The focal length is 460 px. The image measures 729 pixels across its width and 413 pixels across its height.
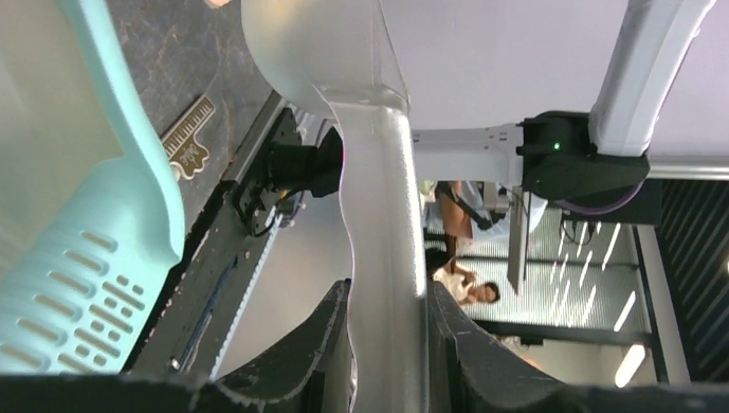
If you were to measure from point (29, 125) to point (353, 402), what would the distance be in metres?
0.323

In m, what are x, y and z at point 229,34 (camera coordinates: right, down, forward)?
(-0.158, -0.201, 0.554)

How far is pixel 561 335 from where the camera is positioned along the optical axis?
12.917 ft

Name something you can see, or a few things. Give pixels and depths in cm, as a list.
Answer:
- scoop handle [384, 320]: 11.9 cm

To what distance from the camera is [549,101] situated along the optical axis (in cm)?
82.8

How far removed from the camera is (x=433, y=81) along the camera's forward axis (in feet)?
2.810

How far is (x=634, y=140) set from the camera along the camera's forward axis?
1.510ft

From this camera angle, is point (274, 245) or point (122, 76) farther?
point (274, 245)

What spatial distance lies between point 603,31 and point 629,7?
367mm

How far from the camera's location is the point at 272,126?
2.137 feet

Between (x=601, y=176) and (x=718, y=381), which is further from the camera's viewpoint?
(x=601, y=176)

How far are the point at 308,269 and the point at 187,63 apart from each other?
1.355ft

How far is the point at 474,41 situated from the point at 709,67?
380 millimetres

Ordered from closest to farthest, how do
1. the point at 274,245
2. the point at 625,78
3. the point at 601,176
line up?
the point at 625,78 → the point at 601,176 → the point at 274,245

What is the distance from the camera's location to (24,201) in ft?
1.055

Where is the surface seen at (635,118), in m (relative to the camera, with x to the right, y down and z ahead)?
(0.273, -0.089, 0.443)

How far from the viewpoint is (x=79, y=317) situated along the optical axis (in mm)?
245

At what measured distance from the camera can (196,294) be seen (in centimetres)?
50.5
